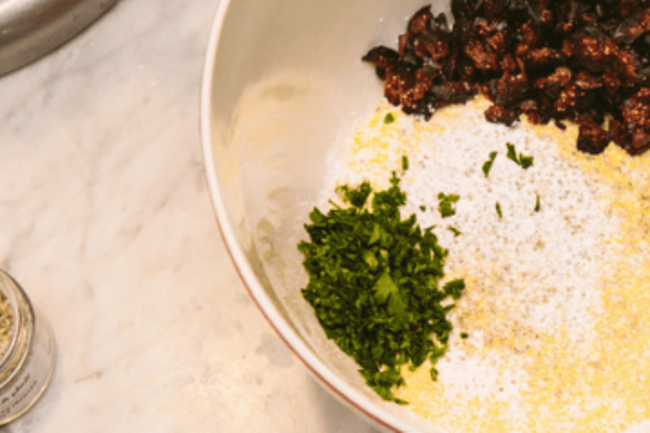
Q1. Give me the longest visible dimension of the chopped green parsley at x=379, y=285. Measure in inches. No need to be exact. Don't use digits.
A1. three inches

